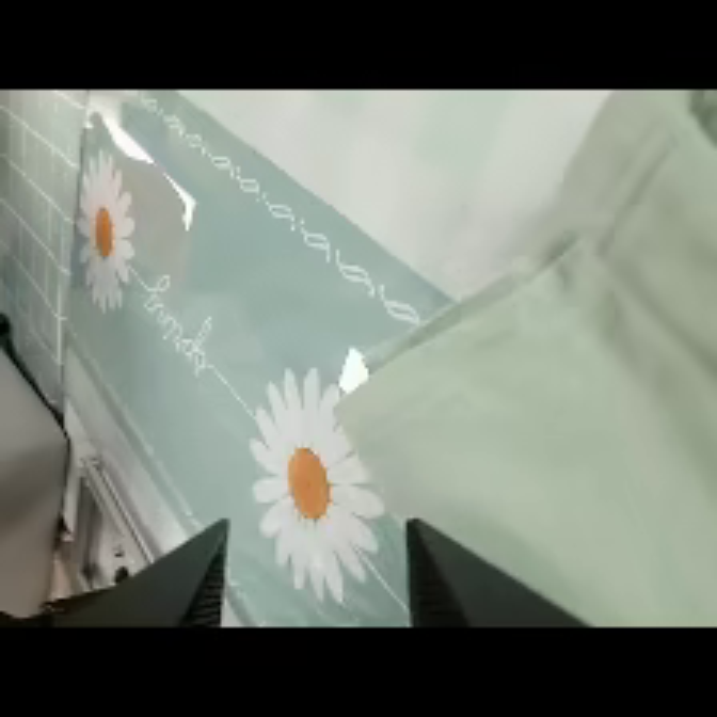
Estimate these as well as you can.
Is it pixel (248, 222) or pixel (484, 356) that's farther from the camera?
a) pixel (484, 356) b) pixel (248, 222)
b) pixel (248, 222)
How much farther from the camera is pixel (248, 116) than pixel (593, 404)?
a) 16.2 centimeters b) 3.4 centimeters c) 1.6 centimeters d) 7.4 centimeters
a) 16.2 centimeters
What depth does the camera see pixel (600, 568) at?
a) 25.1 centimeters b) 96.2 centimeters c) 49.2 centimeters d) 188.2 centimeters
a) 25.1 centimeters
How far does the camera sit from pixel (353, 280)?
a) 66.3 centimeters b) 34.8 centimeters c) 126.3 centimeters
b) 34.8 centimeters
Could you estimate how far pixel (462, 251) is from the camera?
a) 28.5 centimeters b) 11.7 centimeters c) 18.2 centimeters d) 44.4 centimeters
a) 28.5 centimeters
